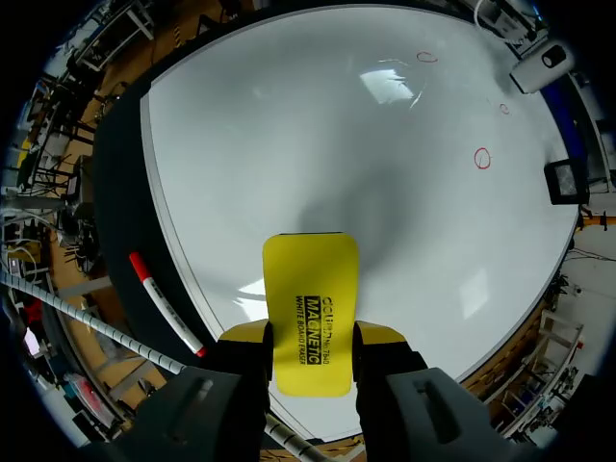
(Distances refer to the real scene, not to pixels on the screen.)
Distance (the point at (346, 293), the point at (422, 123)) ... 19 cm.
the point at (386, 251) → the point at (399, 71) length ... 21 cm.
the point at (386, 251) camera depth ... 17 cm.
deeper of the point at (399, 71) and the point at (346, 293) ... The point at (399, 71).
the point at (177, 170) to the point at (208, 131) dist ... 5 cm.
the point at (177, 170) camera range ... 17 cm.
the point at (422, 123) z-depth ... 16 cm.
